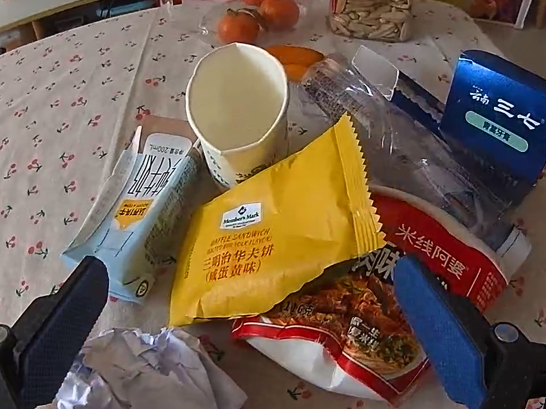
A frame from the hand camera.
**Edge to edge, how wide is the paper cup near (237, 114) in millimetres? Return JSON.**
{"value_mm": 53}

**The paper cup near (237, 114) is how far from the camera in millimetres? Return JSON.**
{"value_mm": 176}

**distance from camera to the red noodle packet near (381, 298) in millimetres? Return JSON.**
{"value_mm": 128}

